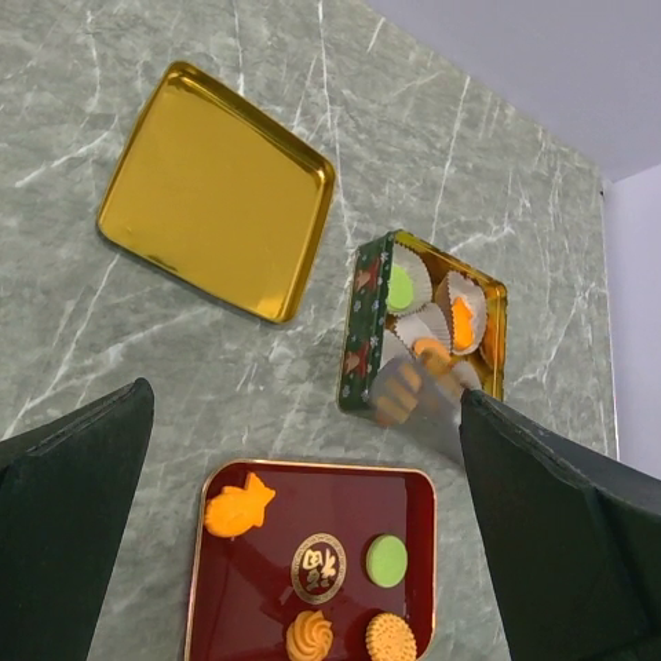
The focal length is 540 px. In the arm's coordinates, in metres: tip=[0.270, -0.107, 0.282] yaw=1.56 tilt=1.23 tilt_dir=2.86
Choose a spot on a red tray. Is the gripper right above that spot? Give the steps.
Red tray: at (247, 599)
Going straight down, the gripper lands at: (74, 438)
Gap right in the picture ≈ 0.137 m
Gap up in the picture ≈ -0.114 m
Picture right, in the arm's axes = (cos(yaw), sin(yaw)) = (cos(1.56), sin(1.56)) = (0.011, 1.000)
Picture up, in the arm's axes = (-sin(yaw), cos(yaw)) = (-1.000, 0.011)
Move = gap right × picture right + gap up × picture up = 0.137 × (0.011, 1.000) + (-0.114) × (-1.000, 0.011) = (0.116, 0.136) m
Goal = tip + move = (0.270, -0.107) + (0.116, 0.136) = (0.386, 0.029) m
Distance to move = √(0.116² + 0.136²) = 0.179 m
Lined up (within 0.02 m)? 0.179 ≥ 0.02, so no
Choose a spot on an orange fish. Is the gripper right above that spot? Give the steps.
Orange fish: at (237, 510)
Going straight down, the gripper lands at: (74, 438)
Gap right in the picture ≈ 0.116 m
Gap up in the picture ≈ -0.047 m
Picture right, in the arm's axes = (cos(yaw), sin(yaw)) = (cos(1.56), sin(1.56)) = (0.011, 1.000)
Picture up, in the arm's axes = (-sin(yaw), cos(yaw)) = (-1.000, 0.011)
Move = gap right × picture right + gap up × picture up = 0.116 × (0.011, 1.000) + (-0.047) × (-1.000, 0.011) = (0.048, 0.115) m
Goal = tip + move = (0.270, -0.107) + (0.048, 0.115) = (0.318, 0.008) m
Distance to move = √(0.048² + 0.115²) = 0.125 m
Lined up (within 0.02 m)? 0.125 ≥ 0.02, so no
